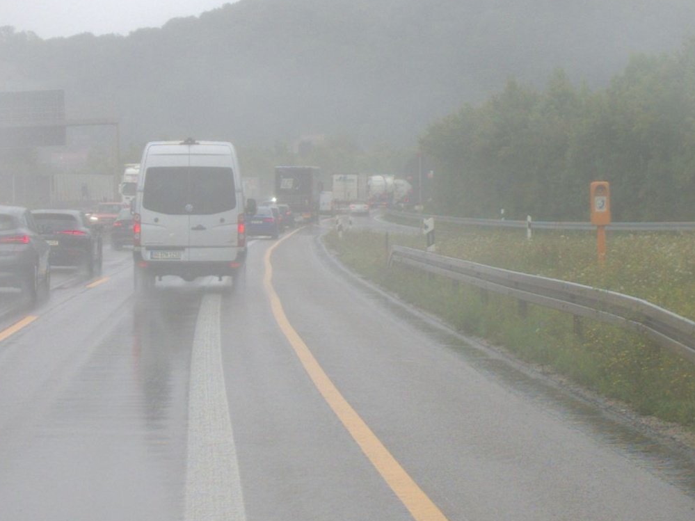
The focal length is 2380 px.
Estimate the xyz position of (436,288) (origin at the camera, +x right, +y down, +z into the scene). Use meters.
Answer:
(1.44, 0.45, 38.86)

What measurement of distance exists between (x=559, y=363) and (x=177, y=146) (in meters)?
17.1

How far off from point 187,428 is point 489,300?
445 inches

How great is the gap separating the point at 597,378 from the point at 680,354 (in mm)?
1725

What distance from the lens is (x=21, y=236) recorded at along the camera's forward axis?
37352 mm

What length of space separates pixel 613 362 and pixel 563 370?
61.5 inches

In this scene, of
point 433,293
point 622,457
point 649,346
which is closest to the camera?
point 622,457

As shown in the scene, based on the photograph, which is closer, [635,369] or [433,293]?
[635,369]

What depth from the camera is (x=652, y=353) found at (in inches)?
733

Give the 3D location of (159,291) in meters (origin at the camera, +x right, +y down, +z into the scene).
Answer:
(-3.17, 0.51, 40.16)

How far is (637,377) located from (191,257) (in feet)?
72.3

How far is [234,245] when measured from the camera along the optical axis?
4022 cm

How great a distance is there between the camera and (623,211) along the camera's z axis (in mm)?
46206

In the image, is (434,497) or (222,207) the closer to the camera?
(434,497)

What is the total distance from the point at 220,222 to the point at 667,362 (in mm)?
21676

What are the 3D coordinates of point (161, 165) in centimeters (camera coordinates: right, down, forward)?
(-315, -158, 4018)

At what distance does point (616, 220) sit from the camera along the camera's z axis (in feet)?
152

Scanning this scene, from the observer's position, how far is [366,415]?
17.2 meters

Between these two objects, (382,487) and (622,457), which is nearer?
(382,487)

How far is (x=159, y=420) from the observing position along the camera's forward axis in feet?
132

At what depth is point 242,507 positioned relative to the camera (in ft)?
38.8

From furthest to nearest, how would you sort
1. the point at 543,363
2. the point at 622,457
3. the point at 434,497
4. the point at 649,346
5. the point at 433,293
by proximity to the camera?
the point at 433,293
the point at 543,363
the point at 649,346
the point at 622,457
the point at 434,497

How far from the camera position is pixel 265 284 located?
40114 mm
